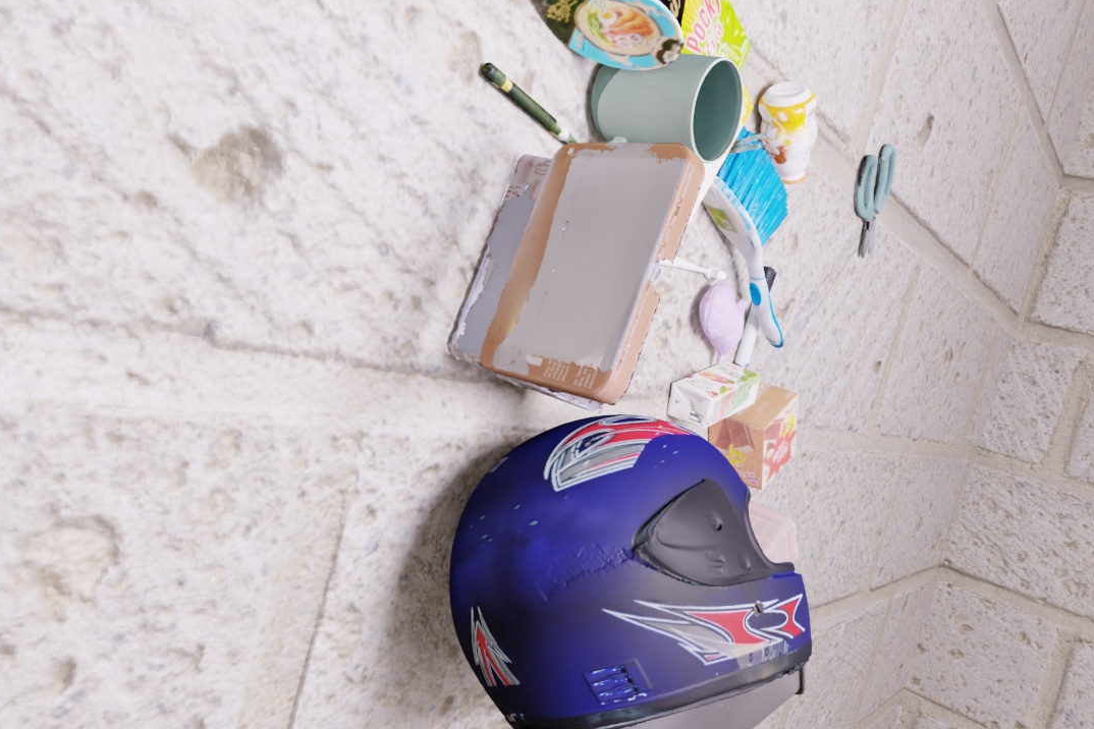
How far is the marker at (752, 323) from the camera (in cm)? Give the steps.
Edges: (770, 266), (740, 366)
Physical span across the view ≈ 12.8 cm
Span in pixels = √((770 − 740)² + (366 − 266)²) = 104 px
Focal length ≈ 930 px
Depth = focal length × physical span / span in pixels = 930 × 12.8 / 104 = 114.5 cm
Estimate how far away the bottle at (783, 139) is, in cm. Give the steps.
Edges: (785, 81), (789, 184)
Physical span across the view ≈ 11.4 cm
Span in pixels = √((789 − 785)² + (184 − 81)²) = 103 px
Depth = focal length × physical span / span in pixels = 930 × 11.4 / 103 = 102.9 cm
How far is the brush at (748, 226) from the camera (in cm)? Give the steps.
Edges: (710, 188), (783, 345)
Physical span across the view ≈ 19.4 cm
Span in pixels = √((783 − 710)² + (345 − 188)²) = 173 px
Depth = focal length × physical span / span in pixels = 930 × 19.4 / 173 = 104.3 cm
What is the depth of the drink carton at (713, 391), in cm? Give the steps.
Edges: (668, 416), (756, 373)
Physical span across the view ≈ 11.2 cm
Span in pixels = √((756 − 668)² + (416 − 373)²) = 98 px
Depth = focal length × physical span / span in pixels = 930 × 11.2 / 98 = 106.3 cm
